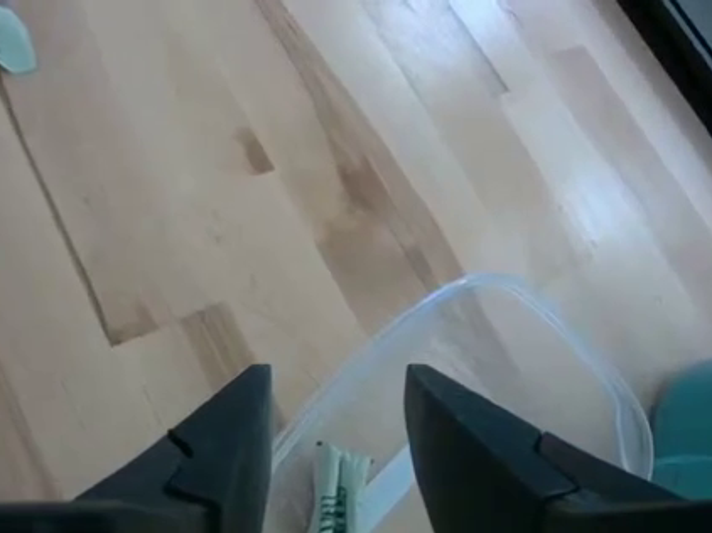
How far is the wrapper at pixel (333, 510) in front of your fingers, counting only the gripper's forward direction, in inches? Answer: 1.9
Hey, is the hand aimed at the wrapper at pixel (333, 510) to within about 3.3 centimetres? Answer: no
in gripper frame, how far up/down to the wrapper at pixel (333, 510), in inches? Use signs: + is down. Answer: 2.8
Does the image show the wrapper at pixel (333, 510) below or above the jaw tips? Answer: below
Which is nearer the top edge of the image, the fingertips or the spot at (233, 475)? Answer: the fingertips
